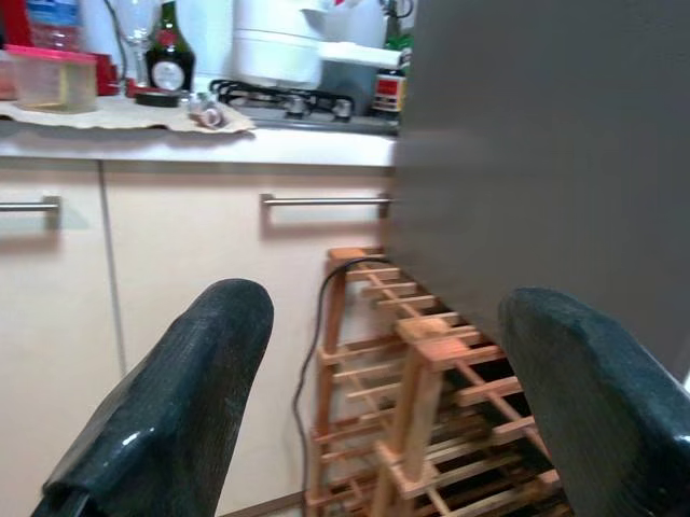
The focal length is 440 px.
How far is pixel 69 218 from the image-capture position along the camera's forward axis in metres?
0.514

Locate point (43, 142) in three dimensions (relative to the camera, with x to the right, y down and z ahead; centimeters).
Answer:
(-32.8, -12.5, 46.5)

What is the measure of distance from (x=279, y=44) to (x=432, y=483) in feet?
2.546

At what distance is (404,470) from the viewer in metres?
0.515

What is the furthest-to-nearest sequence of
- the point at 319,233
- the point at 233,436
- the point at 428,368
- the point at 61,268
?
the point at 319,233
the point at 61,268
the point at 428,368
the point at 233,436

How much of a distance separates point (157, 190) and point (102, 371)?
278 mm

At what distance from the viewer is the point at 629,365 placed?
0.212ft

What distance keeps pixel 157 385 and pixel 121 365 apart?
0.647 metres

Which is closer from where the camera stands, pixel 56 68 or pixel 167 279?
pixel 56 68

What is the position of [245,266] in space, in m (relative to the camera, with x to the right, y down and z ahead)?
(-0.149, 0.012, 0.631)

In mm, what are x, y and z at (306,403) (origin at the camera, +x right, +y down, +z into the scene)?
(-75, 266, 791)

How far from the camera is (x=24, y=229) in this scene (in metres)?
0.499

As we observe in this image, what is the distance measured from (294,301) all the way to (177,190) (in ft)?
0.816

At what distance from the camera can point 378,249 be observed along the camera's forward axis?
0.703 m

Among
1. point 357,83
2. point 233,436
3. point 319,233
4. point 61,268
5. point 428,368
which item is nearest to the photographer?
point 233,436

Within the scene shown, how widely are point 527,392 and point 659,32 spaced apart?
0.322m

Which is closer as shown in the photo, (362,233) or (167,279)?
(167,279)

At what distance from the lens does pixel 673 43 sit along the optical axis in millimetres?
287

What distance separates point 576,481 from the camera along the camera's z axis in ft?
0.242

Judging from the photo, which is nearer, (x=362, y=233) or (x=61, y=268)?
(x=61, y=268)

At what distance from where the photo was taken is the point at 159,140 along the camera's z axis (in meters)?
0.510

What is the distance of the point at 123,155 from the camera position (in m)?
0.502

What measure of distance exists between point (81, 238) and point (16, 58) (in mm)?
210
